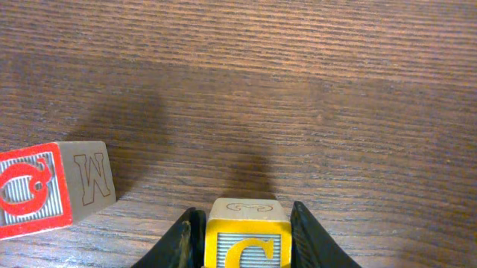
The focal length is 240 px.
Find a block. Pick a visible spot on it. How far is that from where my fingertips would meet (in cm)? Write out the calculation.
Where the fingertips would meet: at (235, 220), depth ≈ 9.5 cm
Block: at (57, 186), depth ≈ 8.7 cm
Forward = object depth - fingertip depth = 8.7 - 9.5 = -0.8 cm
Right of the fingertips ≈ -6.5 cm
Down from the fingertips ≈ -1.5 cm
Total distance = √(forward² + right² + down²) = √((-0.8)² + (-6.5)² + (-1.5)²) = 6.7 cm
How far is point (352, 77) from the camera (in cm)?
11.9
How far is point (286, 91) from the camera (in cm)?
11.8
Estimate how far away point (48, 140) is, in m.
0.12
